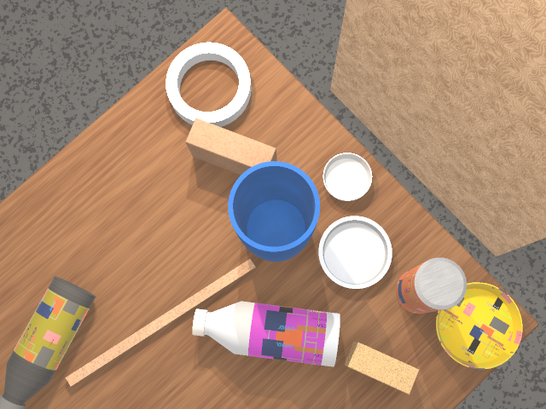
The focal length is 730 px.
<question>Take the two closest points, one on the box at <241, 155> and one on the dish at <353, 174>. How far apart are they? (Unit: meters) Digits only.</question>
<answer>0.058</answer>
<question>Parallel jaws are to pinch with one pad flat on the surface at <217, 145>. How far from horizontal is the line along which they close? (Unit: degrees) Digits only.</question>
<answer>90</answer>
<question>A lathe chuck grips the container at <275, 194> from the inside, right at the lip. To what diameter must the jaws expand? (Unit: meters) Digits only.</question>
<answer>0.083</answer>
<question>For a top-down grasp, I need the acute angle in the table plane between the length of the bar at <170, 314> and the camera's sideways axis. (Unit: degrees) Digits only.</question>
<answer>33</answer>
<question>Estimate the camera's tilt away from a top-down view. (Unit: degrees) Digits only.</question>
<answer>10</answer>
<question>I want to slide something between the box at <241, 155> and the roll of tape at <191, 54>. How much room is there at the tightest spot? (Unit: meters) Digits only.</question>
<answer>0.008</answer>
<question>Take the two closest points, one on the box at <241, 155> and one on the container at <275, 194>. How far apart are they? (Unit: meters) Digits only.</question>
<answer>0.010</answer>
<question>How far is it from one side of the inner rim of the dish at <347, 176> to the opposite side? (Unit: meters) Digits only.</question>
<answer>0.057</answer>
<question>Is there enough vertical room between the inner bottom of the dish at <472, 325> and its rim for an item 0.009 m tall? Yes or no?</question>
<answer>yes</answer>
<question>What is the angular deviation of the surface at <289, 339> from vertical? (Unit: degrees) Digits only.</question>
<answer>78</answer>
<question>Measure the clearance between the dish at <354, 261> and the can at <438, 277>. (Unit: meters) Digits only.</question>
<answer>0.017</answer>
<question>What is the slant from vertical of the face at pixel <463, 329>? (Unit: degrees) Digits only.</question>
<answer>90</answer>
